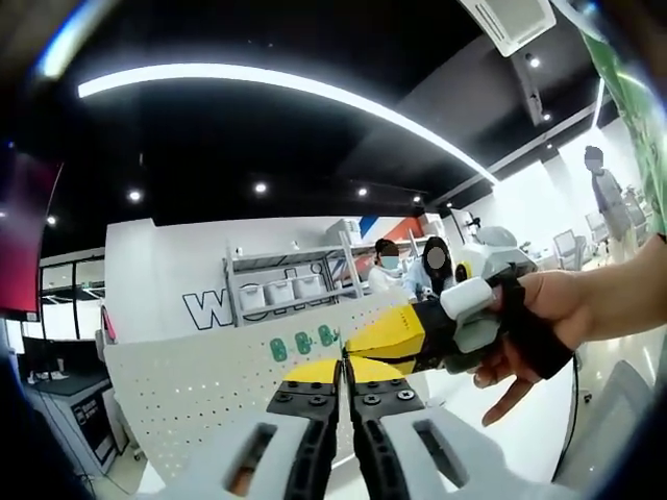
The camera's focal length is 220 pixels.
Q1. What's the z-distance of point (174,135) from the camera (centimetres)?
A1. 158

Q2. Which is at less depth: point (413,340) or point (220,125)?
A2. point (413,340)

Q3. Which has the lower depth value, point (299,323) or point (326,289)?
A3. point (299,323)

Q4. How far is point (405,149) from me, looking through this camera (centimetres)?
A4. 305

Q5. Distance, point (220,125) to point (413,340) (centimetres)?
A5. 253

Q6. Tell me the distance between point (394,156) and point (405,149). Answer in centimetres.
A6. 23

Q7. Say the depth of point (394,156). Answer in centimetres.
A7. 319

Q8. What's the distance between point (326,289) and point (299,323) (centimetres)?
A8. 286

